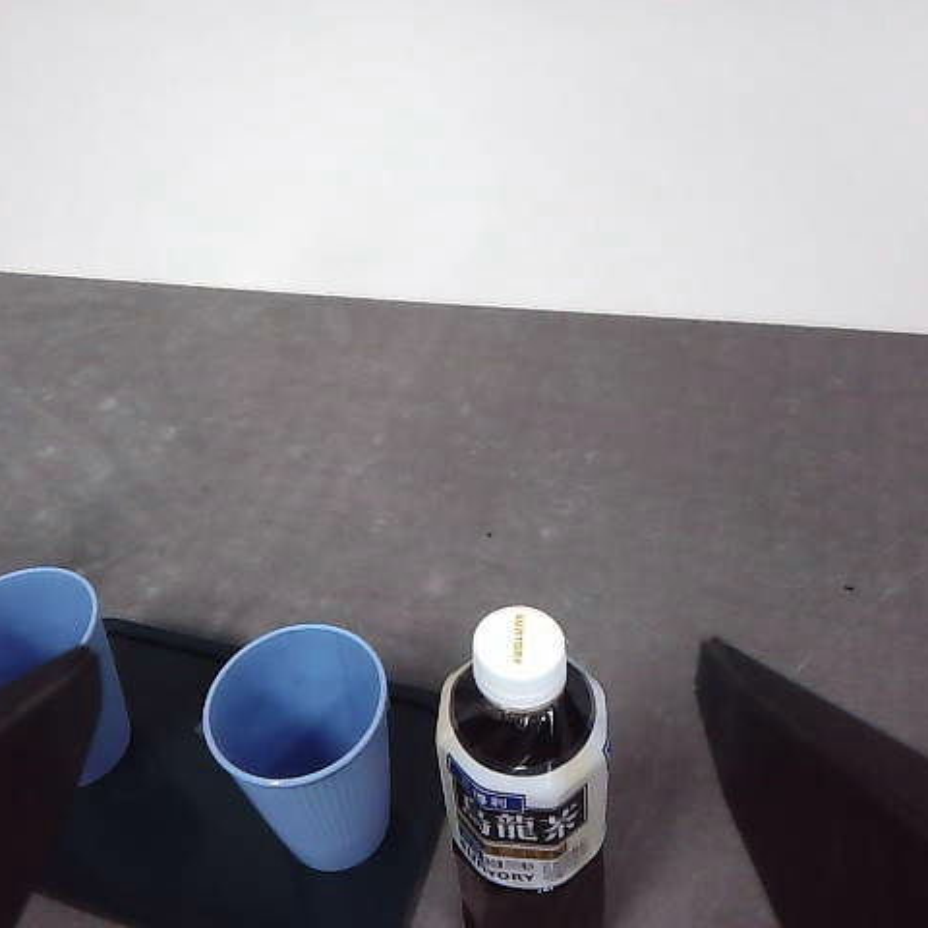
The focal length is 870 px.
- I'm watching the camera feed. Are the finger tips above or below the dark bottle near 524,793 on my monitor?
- Above.
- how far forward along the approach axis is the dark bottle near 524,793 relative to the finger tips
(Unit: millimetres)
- 127 mm.
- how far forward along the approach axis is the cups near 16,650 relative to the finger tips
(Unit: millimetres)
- 306 mm.
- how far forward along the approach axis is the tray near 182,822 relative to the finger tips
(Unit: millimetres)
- 260 mm.
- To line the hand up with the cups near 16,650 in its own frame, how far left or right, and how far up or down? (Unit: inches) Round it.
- 8 in to the left and 8 in down.
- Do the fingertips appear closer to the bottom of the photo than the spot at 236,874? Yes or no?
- No.
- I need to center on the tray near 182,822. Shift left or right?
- Left.
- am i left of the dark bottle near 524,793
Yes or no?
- Yes.
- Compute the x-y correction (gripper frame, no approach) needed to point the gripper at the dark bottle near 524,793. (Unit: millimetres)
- 41 mm to the right and 136 mm down.
